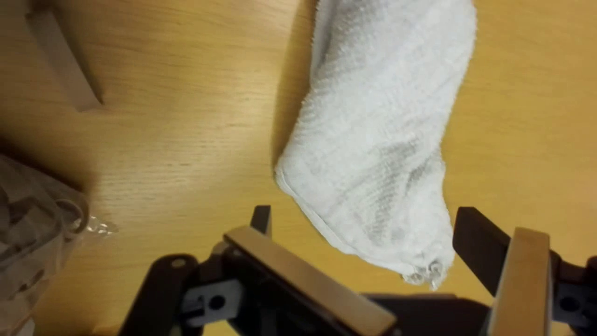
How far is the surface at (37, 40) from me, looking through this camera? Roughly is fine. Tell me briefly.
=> The surface at (37, 40) sits about 17 cm away.
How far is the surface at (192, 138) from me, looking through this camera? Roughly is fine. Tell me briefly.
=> The surface at (192, 138) sits about 24 cm away.
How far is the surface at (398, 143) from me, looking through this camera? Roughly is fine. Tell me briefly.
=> The surface at (398, 143) sits about 27 cm away.
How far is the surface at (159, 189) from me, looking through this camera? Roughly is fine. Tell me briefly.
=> The surface at (159, 189) sits about 25 cm away.
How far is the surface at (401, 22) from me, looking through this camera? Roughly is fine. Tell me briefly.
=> The surface at (401, 22) sits about 22 cm away.
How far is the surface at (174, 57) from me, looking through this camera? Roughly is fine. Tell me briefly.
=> The surface at (174, 57) sits about 21 cm away.
